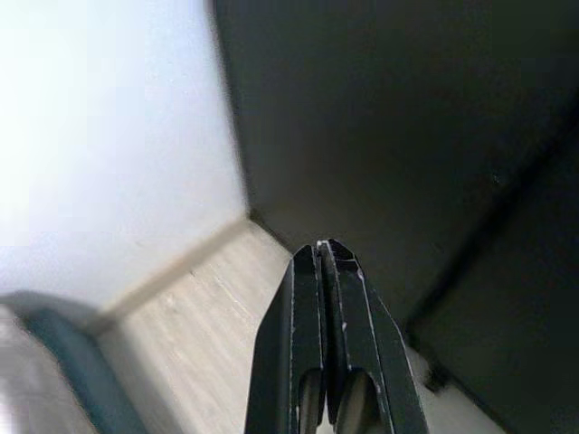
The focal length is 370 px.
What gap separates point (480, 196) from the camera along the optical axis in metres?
0.36

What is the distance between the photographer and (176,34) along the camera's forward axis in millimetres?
565

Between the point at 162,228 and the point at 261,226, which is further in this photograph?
the point at 261,226

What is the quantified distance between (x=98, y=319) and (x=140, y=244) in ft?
0.70

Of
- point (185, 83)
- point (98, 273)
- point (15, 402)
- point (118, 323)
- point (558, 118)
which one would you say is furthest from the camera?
point (118, 323)

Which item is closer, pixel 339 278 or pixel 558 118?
pixel 339 278

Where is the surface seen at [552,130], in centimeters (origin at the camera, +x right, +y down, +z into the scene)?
(19.7, -6.7, 28.5)

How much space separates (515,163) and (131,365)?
87.0 cm

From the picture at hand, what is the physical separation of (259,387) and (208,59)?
648mm

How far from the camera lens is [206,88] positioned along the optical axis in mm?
660

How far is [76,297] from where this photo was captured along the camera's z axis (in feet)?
2.49

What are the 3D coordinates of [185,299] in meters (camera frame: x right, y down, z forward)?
(-0.274, 0.206, 0.938)

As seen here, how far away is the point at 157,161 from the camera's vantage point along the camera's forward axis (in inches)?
27.01

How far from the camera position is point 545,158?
1.031 ft

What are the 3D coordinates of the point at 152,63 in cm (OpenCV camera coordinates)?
(-21.5, -23.5, 56.6)

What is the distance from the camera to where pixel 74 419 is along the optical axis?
0.54m

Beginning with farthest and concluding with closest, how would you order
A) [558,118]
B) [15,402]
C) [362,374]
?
[15,402], [558,118], [362,374]

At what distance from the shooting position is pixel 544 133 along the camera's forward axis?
28.7 centimetres

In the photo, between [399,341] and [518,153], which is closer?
[399,341]

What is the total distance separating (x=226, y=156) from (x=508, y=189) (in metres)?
0.58

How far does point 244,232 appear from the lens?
3.339 feet

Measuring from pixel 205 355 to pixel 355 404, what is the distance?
86.4 centimetres

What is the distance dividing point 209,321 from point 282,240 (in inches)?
10.39
